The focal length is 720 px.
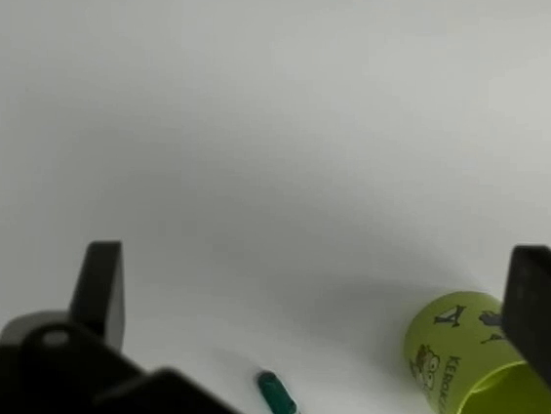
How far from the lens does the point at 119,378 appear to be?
0.102m

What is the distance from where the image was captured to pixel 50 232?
0.475m

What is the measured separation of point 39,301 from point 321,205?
20.7 cm

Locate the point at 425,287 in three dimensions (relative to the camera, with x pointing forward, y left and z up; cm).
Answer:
(52.3, -10.4, -5.6)

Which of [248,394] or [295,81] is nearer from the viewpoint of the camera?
[295,81]

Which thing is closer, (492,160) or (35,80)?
(35,80)

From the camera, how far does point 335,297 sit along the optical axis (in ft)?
1.694

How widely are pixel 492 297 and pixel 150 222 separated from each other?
0.246 meters

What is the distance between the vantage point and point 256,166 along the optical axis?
479 millimetres

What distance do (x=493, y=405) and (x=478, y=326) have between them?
0.177 feet

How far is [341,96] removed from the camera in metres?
0.473

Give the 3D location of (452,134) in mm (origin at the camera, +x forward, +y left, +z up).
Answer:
(491, -115, 48)

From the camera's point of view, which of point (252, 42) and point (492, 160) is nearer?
point (252, 42)

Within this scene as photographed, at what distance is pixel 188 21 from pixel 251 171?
0.106m

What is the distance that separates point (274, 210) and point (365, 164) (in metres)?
0.068

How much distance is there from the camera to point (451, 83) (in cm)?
48.0

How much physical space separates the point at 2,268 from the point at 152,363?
127 mm

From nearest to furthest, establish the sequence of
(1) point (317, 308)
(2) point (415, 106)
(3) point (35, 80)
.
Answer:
(3) point (35, 80)
(2) point (415, 106)
(1) point (317, 308)

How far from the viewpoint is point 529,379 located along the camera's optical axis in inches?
18.96

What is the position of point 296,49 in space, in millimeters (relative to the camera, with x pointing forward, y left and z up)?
(460, -13, 101)

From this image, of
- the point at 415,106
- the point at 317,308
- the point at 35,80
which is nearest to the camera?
the point at 35,80

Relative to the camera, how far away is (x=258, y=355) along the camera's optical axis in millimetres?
523

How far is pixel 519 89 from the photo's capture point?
0.488 metres
